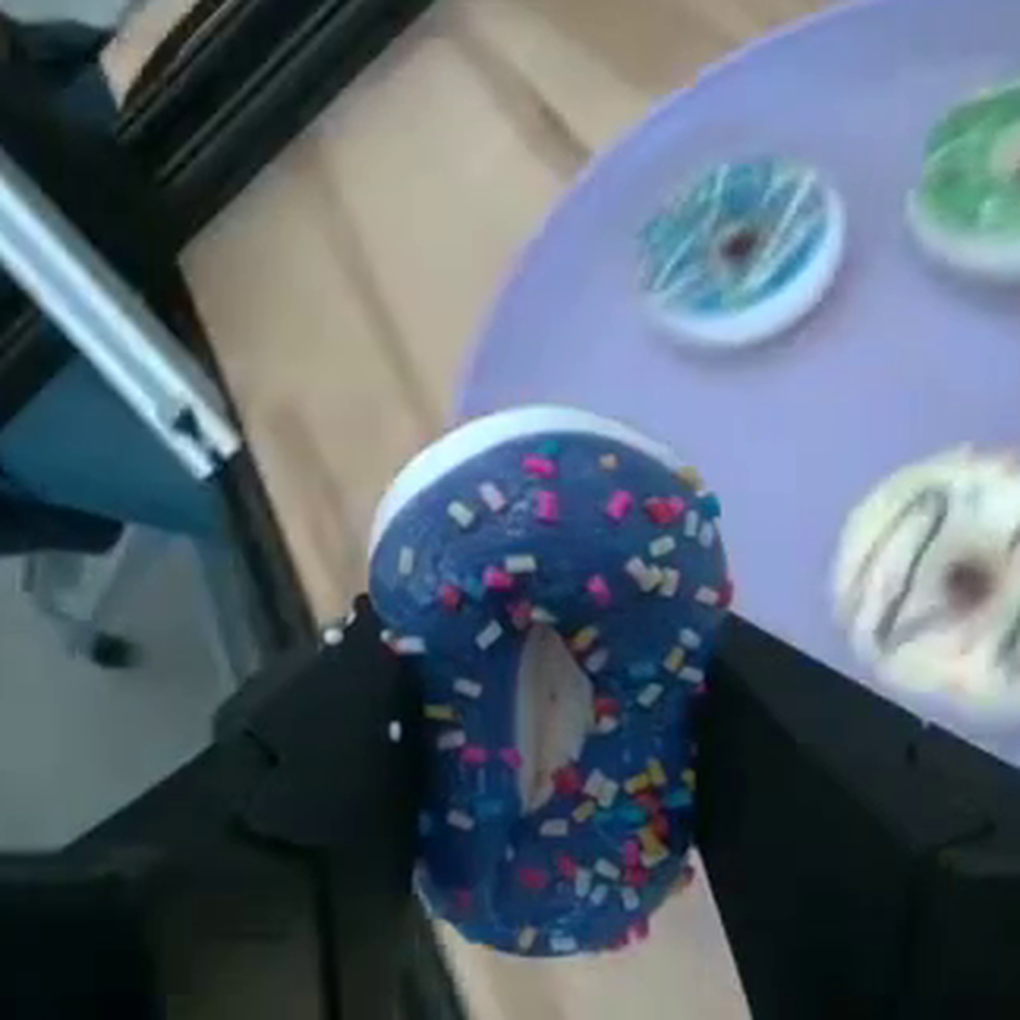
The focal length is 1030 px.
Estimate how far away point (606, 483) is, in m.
0.088
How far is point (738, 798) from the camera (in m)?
0.085
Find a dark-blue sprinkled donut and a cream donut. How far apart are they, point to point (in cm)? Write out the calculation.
Dark-blue sprinkled donut: at (546, 521), depth ≈ 8.7 cm
Cream donut: at (986, 580), depth ≈ 17.7 cm
Offset across the image ≈ 8.7 cm
Depth offset = 17.7 - 8.7 = 9.0 cm
Distance = sqrt(offset across the image^2 + depth offset^2) = sqrt(8.7^2 + 9.0^2) = 12.5 cm
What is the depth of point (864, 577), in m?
0.189
